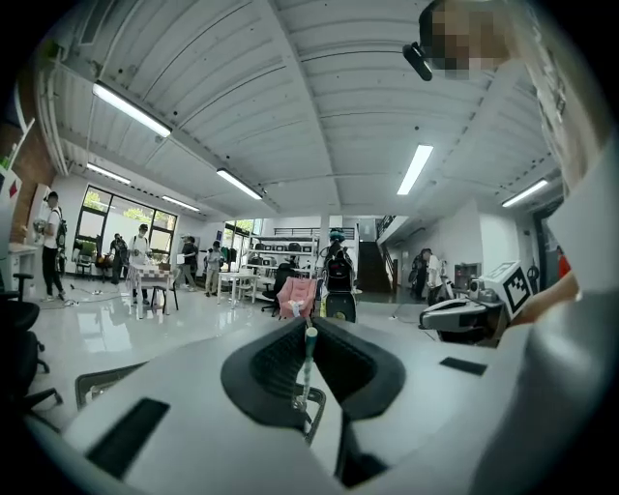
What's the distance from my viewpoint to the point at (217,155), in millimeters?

2129 millimeters.

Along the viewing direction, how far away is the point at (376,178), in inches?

103.8 inches.

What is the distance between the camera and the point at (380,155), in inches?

78.9 inches.

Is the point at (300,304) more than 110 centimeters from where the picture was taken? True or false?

True.

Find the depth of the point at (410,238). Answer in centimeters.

500.1 centimeters.

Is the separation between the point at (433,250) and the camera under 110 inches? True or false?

False.

